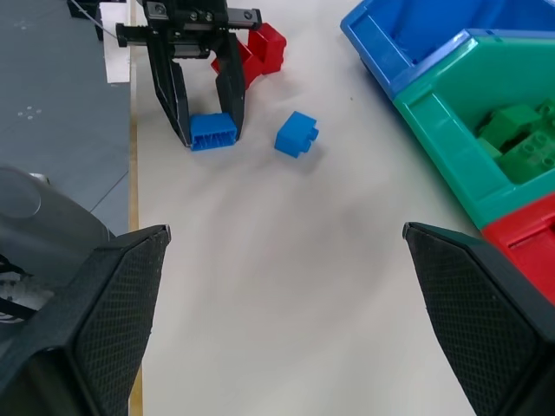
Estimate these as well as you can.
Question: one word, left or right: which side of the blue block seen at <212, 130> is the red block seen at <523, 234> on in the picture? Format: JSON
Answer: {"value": "right"}

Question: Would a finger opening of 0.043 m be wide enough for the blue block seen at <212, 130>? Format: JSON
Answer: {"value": true}

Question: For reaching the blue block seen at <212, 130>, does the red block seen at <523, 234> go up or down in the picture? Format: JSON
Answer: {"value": "up"}

